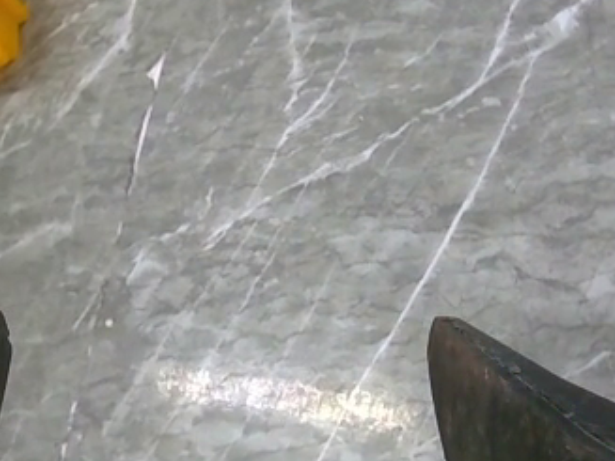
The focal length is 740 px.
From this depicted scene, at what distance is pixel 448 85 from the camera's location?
0.390 meters

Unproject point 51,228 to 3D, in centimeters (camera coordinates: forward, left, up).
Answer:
(43.4, 15.4, 0.1)

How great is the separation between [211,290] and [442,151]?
137mm

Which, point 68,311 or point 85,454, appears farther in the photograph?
point 68,311

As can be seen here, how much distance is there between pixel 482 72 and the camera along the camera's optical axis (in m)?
0.387

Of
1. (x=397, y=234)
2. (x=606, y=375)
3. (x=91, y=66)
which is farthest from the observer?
(x=91, y=66)

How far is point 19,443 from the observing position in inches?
15.22

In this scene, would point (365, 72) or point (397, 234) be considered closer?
point (397, 234)

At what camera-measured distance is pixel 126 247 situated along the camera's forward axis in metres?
0.413

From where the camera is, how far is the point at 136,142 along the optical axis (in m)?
0.439

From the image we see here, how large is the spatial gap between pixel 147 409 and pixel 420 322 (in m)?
0.144

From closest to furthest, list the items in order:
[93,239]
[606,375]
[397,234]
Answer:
[606,375] < [397,234] < [93,239]

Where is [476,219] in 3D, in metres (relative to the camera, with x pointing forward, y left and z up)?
(0.358, -0.079, 0.005)

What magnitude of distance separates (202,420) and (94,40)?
267 mm

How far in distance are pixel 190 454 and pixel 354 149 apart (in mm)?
176

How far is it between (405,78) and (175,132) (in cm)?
13.5

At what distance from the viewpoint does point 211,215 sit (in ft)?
1.324

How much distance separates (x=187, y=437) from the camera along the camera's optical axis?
0.359 metres

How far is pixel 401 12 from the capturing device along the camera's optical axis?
1.365ft

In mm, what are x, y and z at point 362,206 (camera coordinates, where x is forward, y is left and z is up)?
(379, -27, 12)

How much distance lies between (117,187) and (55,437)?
14.6cm

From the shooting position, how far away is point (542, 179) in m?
0.356
